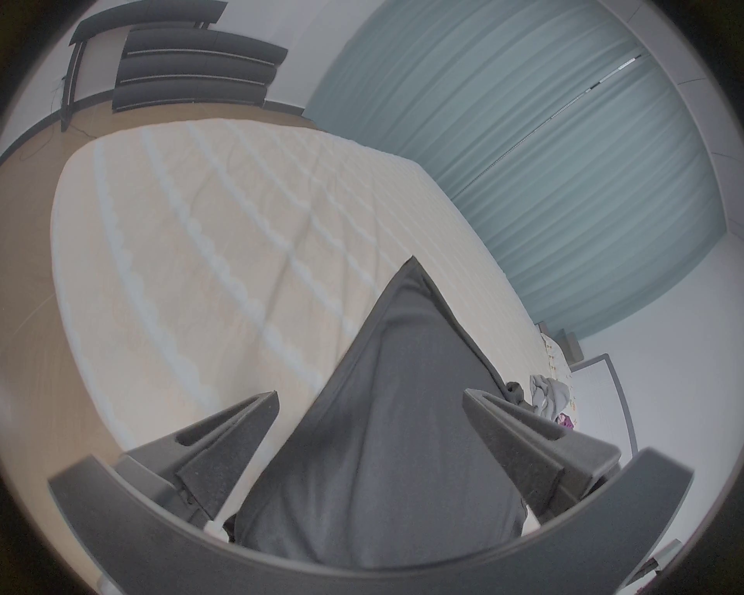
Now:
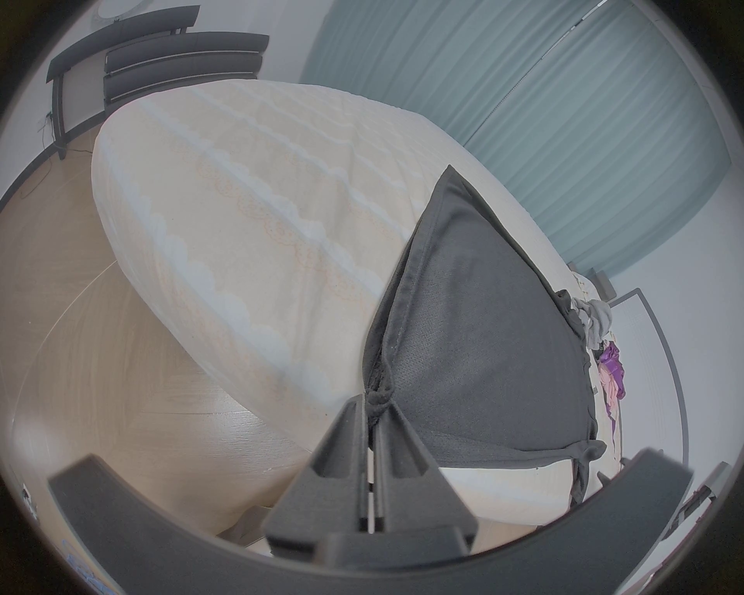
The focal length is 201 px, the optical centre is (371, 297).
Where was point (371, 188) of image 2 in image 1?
[292, 319]
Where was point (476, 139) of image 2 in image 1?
[469, 191]
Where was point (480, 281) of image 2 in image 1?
[396, 419]
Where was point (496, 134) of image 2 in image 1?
[488, 189]
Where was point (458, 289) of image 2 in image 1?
[362, 438]
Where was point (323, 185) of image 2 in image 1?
[232, 330]
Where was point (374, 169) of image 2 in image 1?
[308, 282]
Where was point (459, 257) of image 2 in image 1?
[377, 397]
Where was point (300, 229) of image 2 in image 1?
[198, 398]
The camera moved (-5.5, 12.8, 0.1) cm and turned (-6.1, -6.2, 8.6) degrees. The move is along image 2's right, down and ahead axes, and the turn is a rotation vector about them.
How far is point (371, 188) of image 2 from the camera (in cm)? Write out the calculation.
Same point in image 1: (292, 319)
Lens distortion: too large to triangulate
Depth ≈ 20.0 cm
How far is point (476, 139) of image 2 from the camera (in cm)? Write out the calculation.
Same point in image 1: (469, 191)
Lens distortion: too large to triangulate
Depth ≈ 110.3 cm
